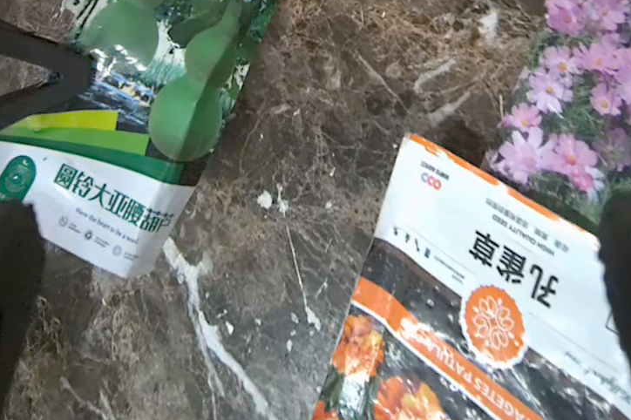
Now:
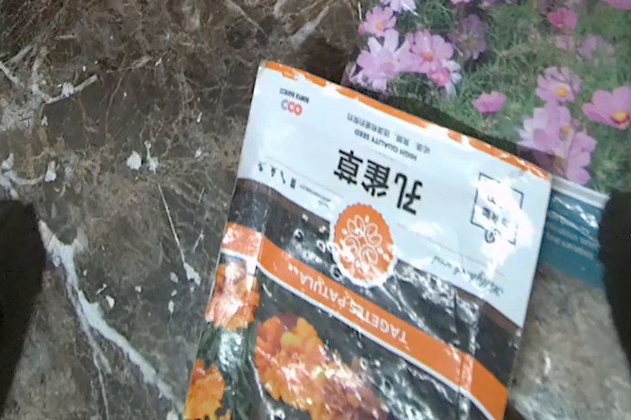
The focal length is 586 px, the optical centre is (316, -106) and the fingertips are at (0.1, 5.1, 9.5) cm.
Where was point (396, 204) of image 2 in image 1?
[530, 293]
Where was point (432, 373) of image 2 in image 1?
out of view
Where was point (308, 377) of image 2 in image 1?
out of view
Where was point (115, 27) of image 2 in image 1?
[257, 72]
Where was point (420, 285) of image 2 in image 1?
[549, 377]
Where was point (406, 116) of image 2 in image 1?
[546, 212]
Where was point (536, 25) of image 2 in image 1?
out of view
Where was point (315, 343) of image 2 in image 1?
[435, 410]
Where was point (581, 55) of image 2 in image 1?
out of view
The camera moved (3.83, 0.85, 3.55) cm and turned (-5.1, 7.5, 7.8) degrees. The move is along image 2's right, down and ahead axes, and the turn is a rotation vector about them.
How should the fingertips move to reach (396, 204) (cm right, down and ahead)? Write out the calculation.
Same point in image 1: (530, 293)
Lens distortion: small
With the camera's turn undone = (530, 293) rotated by (5.1, -7.5, -7.8) degrees = (482, 182)
Disparity in x = 482 - 396 = 86 px
Pixels from centre = 482 - 316 = 166 px
Depth = (focal length * move right - pixels from centre * move ahead) / disparity = (586 * 3.83 - 166 * 3.55) / 86 = (2244.38 - 589.3) / 86 = 1655.08 / 86 = 19.2 cm
Right of the camera ~ 2.6 cm
Down from the camera ~ 9.5 cm
From the fingertips = (right, down, depth) - fingertips = (2.6, 9.5, 19.2) - (0.1, 5.1, 9.5) = (2.5, 4.4, 9.7) cm
Is that point where the fingertips would close? no
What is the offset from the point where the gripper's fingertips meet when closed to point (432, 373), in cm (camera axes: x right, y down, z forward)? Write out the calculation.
Same point in image 1: out of view, so can't triangulate
Estimated depth ~ 18.5 cm
Right of the camera ~ 3.7 cm
Down from the camera ~ 14.1 cm
From the fingertips = (right, down, depth) - fingertips = (3.7, 14.1, 18.5) - (0.1, 5.1, 9.5) = (3.6, 9.0, 9.0) cm
Is that point where the fingertips would close? no
